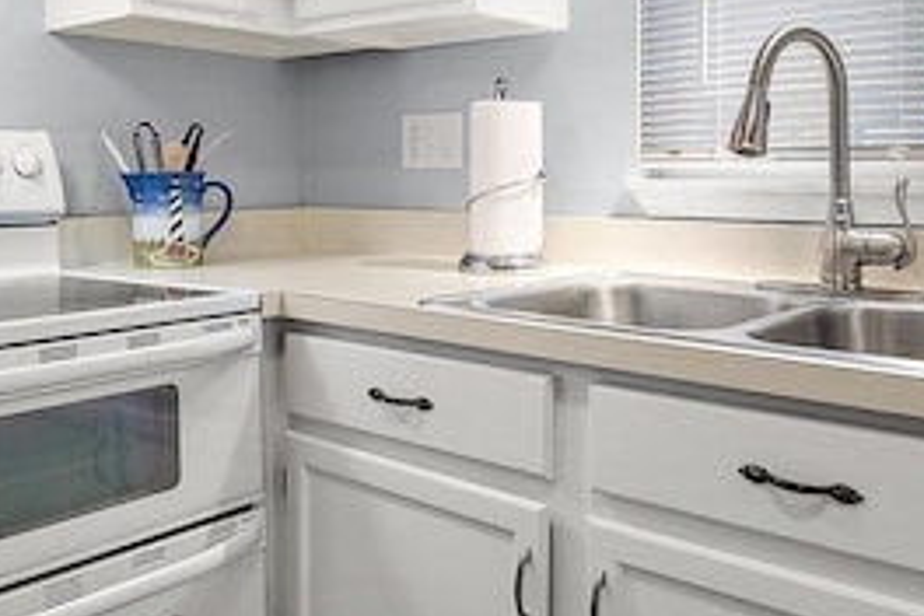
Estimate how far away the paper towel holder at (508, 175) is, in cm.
194.8
